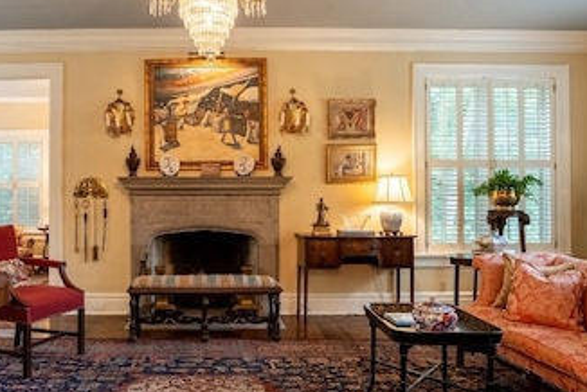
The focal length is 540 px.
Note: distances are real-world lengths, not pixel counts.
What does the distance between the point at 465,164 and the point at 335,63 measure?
1.72 metres

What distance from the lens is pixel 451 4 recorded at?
5.26 metres

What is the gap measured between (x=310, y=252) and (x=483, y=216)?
6.68 feet

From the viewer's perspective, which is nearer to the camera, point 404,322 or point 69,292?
point 404,322

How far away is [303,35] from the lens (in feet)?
18.8

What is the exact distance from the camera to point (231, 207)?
5.52 meters

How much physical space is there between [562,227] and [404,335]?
163 inches

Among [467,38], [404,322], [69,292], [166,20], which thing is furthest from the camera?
[467,38]

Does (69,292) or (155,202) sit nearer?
(69,292)

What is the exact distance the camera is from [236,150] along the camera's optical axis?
5.62 m

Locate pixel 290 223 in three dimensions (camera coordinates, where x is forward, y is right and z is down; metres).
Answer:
(5.73, -0.06, 0.30)

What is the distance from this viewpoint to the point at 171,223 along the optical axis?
5.38 metres

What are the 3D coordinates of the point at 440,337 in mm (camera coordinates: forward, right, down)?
(2833, 693, 702)

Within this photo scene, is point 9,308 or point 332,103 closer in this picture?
point 9,308

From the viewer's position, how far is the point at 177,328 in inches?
188

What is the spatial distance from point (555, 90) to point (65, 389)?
5.71m

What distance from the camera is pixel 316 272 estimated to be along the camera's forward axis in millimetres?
5786

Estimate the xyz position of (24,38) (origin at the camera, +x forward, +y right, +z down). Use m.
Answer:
(5.22, -2.77, -1.64)

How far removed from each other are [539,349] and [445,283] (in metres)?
2.99

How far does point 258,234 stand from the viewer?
220 inches

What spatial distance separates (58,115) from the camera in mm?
5280

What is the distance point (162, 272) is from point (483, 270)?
3.13 metres

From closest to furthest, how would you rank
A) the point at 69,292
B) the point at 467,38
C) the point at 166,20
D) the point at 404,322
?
1. the point at 404,322
2. the point at 69,292
3. the point at 166,20
4. the point at 467,38
